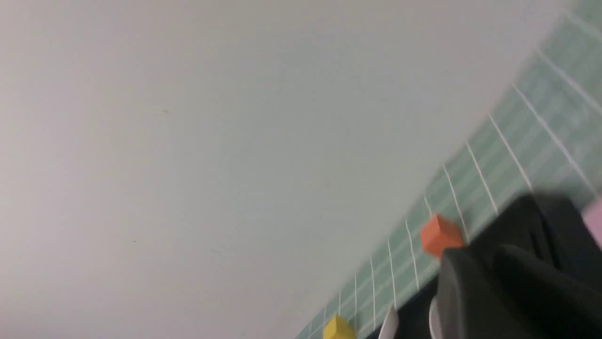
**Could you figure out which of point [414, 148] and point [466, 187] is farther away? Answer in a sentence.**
My answer is point [414, 148].

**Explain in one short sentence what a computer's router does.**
A router directs data between networks, such as a home network and the internet.

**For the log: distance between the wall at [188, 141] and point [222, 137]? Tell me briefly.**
~4.8 centimeters

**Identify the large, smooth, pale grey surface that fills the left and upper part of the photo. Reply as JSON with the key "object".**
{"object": "wall"}

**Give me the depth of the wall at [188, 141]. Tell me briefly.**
Maybe 60.2 centimeters.

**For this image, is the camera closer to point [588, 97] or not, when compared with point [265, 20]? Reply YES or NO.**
YES

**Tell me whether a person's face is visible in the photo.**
No, no face is visible.

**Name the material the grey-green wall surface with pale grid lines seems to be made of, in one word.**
Tile

